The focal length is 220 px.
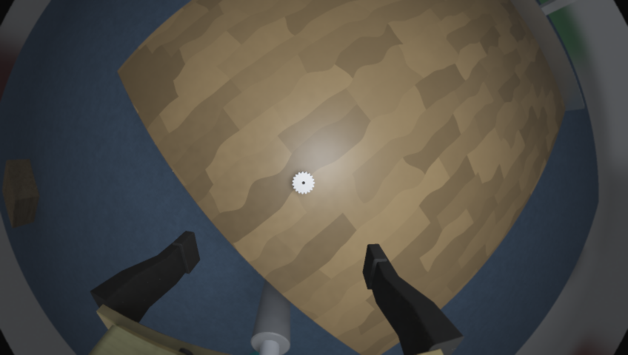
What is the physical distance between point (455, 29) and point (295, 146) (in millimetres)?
510

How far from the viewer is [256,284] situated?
3.475 ft

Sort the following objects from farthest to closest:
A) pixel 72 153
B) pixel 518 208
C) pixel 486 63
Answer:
pixel 72 153, pixel 518 208, pixel 486 63

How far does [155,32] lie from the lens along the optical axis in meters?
0.32

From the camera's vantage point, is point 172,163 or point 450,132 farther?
point 450,132

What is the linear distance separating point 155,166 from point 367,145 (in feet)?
3.69

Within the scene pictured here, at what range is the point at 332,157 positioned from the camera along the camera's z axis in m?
0.38

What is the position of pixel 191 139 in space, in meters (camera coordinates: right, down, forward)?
(-0.227, -0.071, 0.353)

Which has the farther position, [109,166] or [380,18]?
[109,166]

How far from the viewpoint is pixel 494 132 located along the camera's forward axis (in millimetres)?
409

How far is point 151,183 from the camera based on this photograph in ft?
3.17

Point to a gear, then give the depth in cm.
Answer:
(305,186), 35.8 cm

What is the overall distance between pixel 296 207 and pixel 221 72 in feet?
0.95

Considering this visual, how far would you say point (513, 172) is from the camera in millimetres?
425

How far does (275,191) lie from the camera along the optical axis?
37.4 cm

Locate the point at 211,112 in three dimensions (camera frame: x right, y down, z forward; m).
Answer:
(-0.187, -0.120, 0.353)

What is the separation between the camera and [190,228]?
1007 mm

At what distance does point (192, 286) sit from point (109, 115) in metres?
1.20
